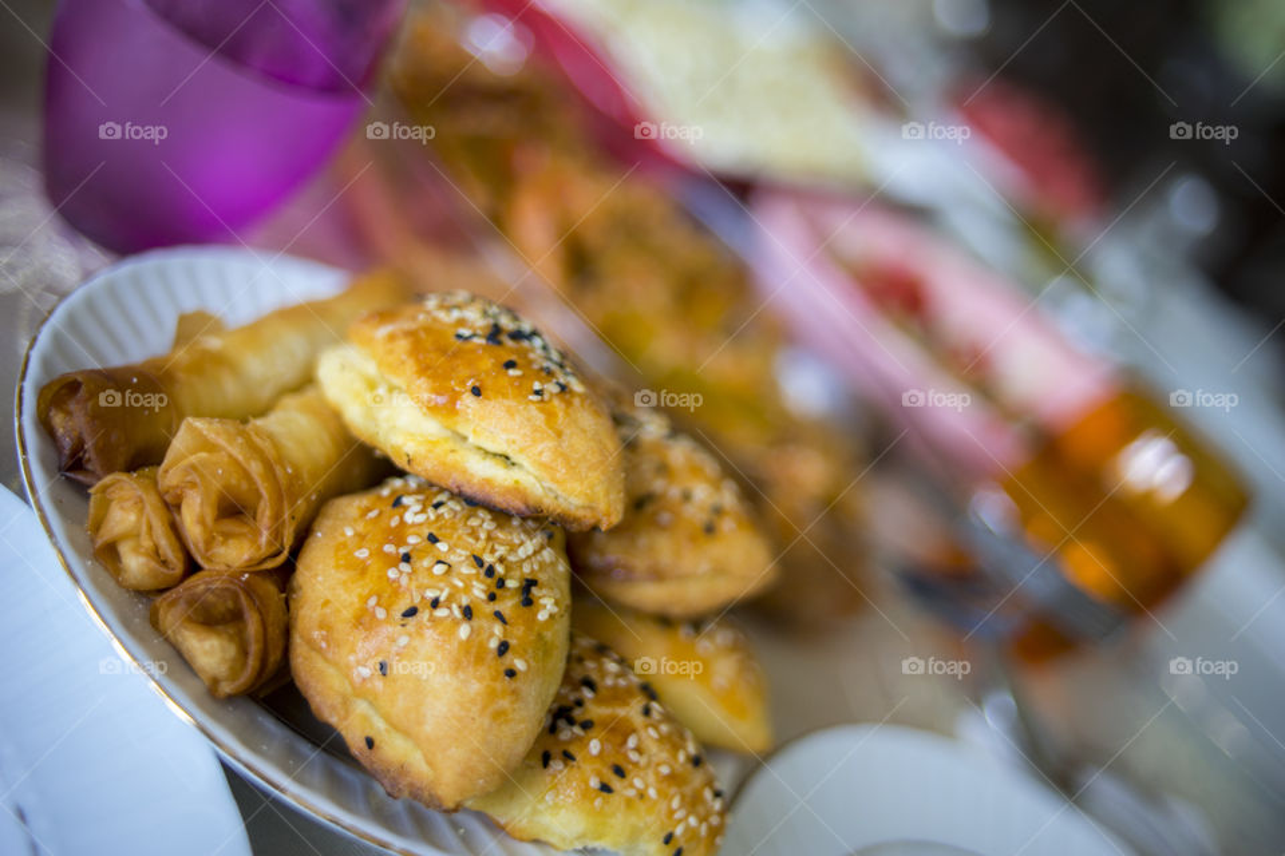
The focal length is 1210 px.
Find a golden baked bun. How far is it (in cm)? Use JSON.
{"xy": [430, 634], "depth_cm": 25.7}
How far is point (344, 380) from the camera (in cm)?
27.8
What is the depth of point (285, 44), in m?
0.315
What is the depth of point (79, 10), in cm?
30.3
